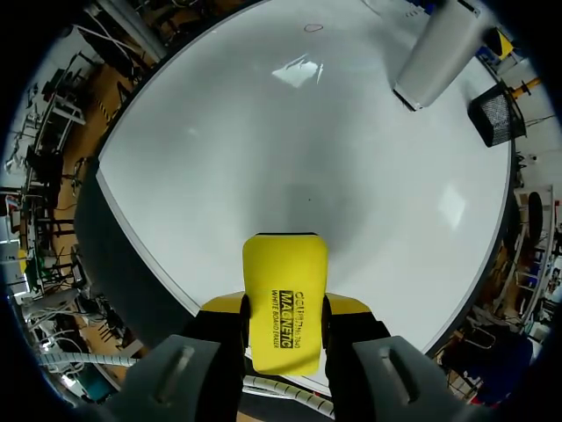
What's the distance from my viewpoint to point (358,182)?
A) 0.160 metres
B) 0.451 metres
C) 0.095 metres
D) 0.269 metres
A

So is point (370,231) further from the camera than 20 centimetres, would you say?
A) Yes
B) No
B

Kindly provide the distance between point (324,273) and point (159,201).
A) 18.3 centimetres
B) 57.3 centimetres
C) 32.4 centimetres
A

